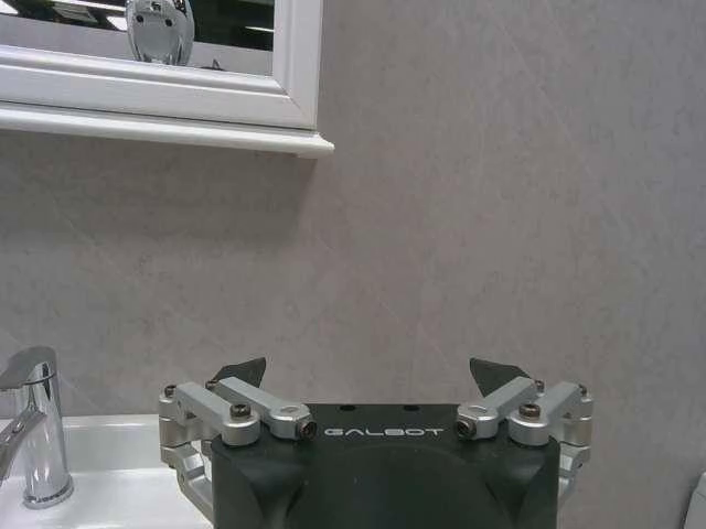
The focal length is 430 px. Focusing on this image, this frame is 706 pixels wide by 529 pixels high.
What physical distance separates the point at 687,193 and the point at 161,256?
82.6 centimetres

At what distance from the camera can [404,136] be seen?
59.0 centimetres

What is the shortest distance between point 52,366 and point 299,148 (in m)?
0.373

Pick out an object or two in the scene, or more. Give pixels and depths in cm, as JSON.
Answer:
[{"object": "tap", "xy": [31, 425], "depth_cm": 47.2}]

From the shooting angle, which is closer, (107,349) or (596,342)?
(107,349)

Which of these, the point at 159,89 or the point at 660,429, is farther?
the point at 660,429

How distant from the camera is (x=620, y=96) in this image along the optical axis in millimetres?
646

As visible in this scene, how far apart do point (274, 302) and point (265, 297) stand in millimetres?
15

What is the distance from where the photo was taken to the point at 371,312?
639 mm

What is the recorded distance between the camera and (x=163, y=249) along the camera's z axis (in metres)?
0.557

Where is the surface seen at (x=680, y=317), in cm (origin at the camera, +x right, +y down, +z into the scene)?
(59.5, 9.1, 76.2)

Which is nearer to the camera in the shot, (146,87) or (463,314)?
(146,87)

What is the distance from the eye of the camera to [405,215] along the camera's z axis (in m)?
0.616

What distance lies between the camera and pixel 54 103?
40.7cm

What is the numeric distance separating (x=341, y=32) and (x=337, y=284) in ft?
1.084

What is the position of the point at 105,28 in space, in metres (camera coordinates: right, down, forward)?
(-0.257, -0.256, 0.458)

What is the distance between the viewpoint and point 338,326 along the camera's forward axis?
63.3cm

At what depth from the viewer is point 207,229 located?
22.14 inches
